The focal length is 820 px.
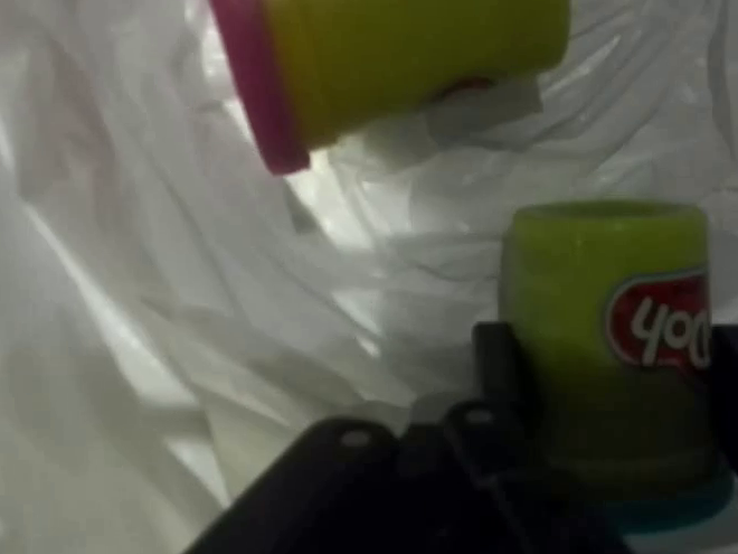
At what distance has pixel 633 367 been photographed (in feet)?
0.48

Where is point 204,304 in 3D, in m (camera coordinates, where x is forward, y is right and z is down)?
(0.174, -0.033, 0.006)

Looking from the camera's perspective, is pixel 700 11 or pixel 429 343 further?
pixel 429 343

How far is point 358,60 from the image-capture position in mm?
132

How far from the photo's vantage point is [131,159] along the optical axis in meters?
0.17

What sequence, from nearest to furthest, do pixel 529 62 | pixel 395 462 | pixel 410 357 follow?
pixel 395 462 → pixel 529 62 → pixel 410 357

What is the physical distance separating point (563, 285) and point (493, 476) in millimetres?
57

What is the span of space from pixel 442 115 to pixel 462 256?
0.03 m

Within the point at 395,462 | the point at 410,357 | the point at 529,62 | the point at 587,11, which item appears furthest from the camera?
the point at 410,357

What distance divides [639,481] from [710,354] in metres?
0.03

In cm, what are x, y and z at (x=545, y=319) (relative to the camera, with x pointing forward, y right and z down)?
(15.3, 3.3, 0.8)

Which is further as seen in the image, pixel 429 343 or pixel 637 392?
pixel 429 343

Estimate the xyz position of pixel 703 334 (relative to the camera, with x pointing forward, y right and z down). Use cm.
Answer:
(14.8, 6.3, 1.1)

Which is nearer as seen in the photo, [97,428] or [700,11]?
[700,11]

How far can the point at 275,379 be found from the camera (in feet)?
0.58

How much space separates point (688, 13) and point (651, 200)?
3.9 cm

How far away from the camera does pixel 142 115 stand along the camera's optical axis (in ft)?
0.56

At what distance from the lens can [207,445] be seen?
0.19 meters

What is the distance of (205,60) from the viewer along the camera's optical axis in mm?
170

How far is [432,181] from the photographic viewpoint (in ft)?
0.59

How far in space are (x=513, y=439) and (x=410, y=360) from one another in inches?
2.69

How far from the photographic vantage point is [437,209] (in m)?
0.18

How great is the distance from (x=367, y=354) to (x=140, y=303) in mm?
48
